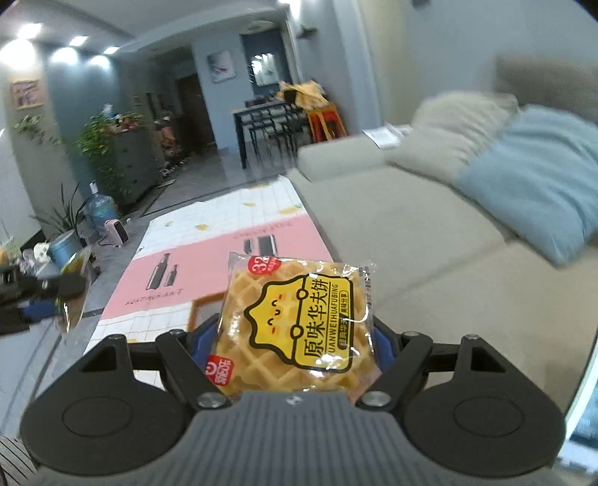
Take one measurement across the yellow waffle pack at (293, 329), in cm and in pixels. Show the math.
True size ~ 6.3 cm
Endpoints: (219, 324), (371, 336)
Size in pixels = sqrt((371 - 219)**2 + (336 - 324)**2) = 152 px
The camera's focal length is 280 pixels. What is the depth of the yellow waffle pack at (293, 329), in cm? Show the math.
Distance from the camera = focal length * true size / size in pixels = 280 * 6.3 / 152 = 11.6 cm
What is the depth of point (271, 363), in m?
0.100
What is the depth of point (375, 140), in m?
1.161
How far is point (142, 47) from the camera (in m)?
2.863
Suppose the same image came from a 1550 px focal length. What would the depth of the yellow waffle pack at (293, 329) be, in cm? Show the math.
Distance from the camera = focal length * true size / size in pixels = 1550 * 6.3 / 152 = 64.2 cm
